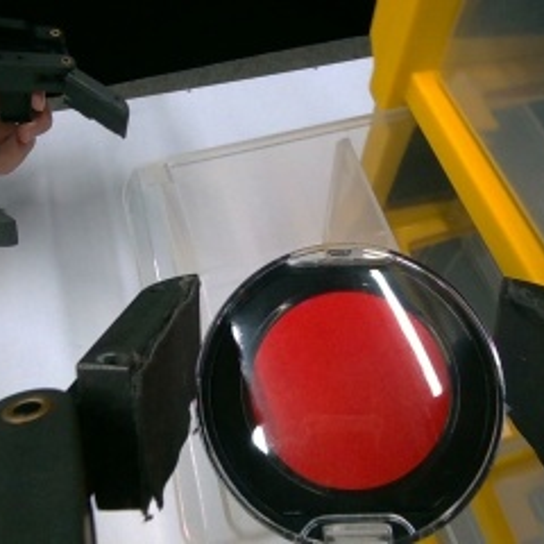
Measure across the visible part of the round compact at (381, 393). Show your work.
True size ≈ 5.0 cm
Opposite edges: (198, 389), (501, 396)
Size in the image = √((501 − 198)² + (396 − 389)²) = 303 px
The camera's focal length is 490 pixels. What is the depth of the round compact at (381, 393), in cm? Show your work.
Depth = focal length × true size ÷ size in the image = 490 × 5.0 ÷ 303 = 8.1 cm
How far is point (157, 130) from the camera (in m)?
0.43
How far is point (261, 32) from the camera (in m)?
1.34
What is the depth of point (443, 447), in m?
0.08
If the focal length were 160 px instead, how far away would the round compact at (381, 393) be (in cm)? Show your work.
Depth = focal length × true size ÷ size in the image = 160 × 5.0 ÷ 303 = 2.6 cm
